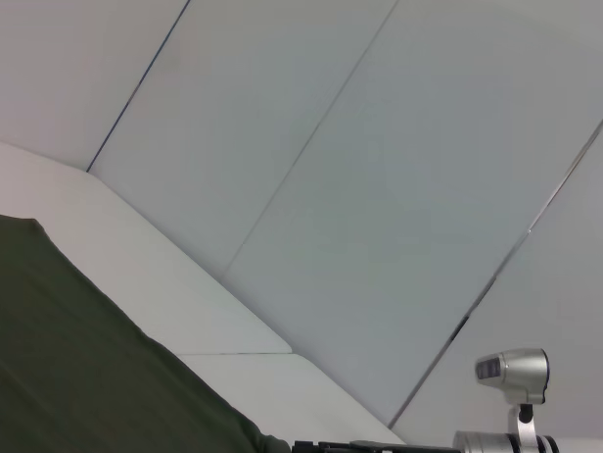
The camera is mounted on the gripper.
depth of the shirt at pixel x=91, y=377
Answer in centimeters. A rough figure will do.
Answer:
52 cm
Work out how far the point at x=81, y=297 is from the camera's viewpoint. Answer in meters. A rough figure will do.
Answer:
0.65 m
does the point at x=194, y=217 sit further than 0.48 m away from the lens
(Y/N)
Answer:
Y
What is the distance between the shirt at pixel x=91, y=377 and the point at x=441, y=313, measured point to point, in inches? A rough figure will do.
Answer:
21 in
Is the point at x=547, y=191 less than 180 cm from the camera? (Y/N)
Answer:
Y
